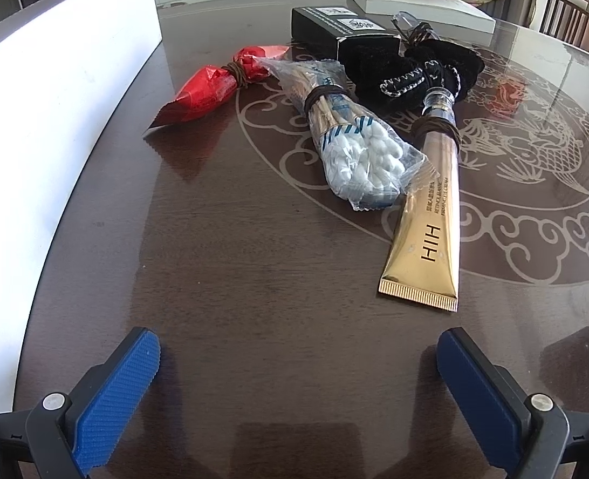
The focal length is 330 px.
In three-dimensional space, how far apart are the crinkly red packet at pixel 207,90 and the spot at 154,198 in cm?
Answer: 7.7 cm.
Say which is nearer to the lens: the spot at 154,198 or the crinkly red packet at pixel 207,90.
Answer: The spot at 154,198.
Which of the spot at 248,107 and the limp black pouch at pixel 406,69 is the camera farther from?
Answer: The spot at 248,107.
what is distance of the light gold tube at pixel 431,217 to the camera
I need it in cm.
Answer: 13.6 cm.
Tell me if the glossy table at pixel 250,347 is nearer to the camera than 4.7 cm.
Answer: No.
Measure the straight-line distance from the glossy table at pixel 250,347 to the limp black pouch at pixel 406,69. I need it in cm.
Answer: 17.6 cm.
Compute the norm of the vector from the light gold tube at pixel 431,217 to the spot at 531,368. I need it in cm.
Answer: 8.0 cm.
